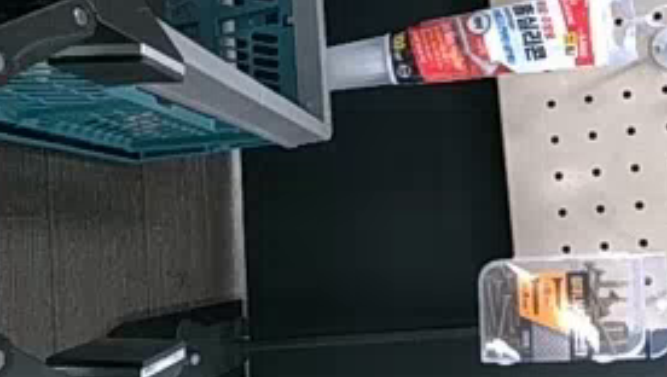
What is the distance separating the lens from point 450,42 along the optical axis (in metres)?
0.337

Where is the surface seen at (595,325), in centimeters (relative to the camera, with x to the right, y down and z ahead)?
(15.9, 8.3, 29.7)

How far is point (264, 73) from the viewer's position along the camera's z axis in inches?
14.77

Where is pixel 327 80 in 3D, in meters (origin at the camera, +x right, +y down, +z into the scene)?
(-0.003, -0.072, 0.361)

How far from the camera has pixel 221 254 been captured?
0.508 m

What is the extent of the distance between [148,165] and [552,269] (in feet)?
1.000

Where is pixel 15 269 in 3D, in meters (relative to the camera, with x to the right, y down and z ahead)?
(-0.171, 0.045, 0.311)

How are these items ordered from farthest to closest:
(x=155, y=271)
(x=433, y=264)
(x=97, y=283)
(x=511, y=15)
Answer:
1. (x=433, y=264)
2. (x=155, y=271)
3. (x=97, y=283)
4. (x=511, y=15)

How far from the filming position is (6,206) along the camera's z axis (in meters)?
0.311

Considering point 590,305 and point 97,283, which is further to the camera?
point 97,283

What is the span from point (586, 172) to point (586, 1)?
13.7 cm

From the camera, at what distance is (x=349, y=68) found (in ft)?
1.207

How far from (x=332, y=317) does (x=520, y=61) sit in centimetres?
28.9

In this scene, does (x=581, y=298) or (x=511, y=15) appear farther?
(x=511, y=15)

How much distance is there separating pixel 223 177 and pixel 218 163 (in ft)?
0.048

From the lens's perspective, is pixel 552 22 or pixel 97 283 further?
pixel 97 283

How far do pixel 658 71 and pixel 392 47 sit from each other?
0.212 meters

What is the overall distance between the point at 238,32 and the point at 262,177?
0.181 metres

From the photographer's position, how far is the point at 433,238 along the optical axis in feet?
1.524

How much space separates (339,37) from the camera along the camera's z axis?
531 millimetres

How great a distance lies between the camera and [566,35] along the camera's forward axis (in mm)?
315

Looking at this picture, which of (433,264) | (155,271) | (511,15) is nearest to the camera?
(511,15)

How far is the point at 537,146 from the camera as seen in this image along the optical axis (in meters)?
0.403
